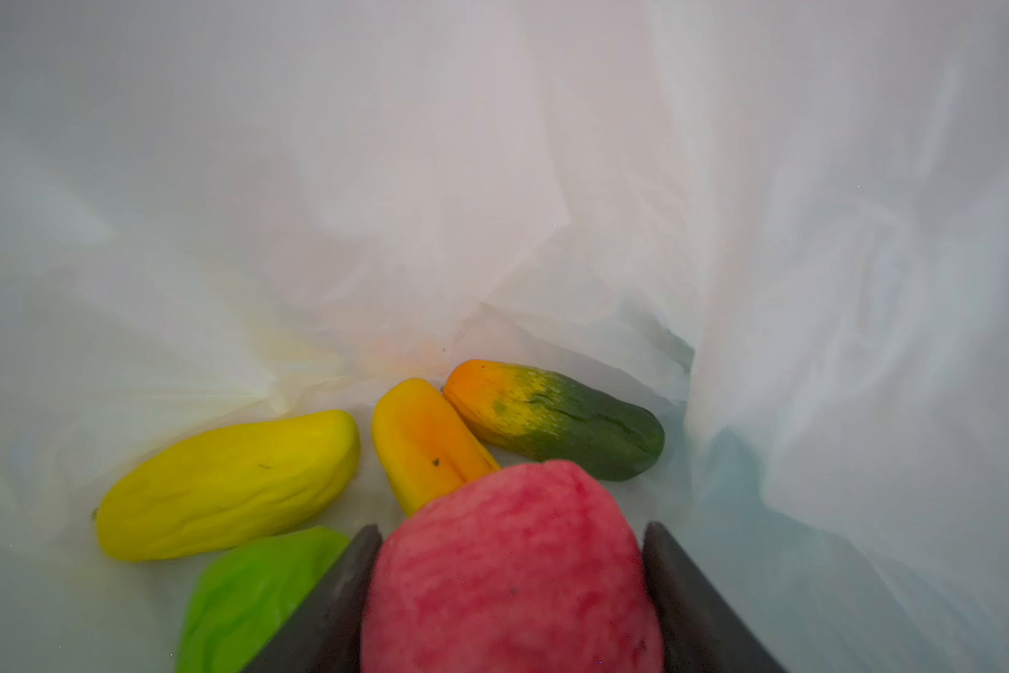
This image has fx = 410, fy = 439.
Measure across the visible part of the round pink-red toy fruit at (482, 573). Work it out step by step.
Real size ≈ 5.4 cm
Edges: (373, 573), (643, 573)
Size in pixels = 643 - 373 = 270 px
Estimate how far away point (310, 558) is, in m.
0.155
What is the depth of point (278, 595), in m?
0.144
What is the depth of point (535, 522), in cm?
8.0
